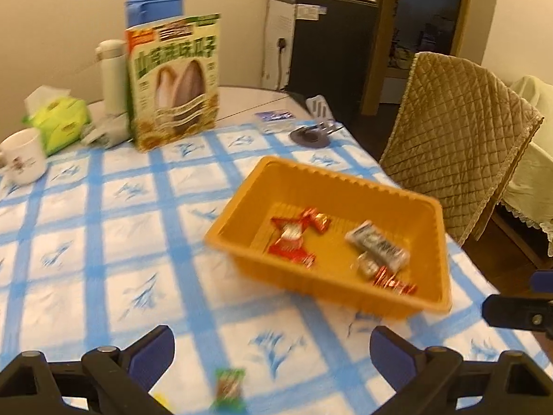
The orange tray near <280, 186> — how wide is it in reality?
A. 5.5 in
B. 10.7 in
B.
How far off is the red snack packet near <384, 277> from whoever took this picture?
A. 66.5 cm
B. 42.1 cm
B.
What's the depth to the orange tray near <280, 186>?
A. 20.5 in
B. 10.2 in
A.
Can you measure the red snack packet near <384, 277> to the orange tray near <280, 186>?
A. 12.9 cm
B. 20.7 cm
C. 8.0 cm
B.
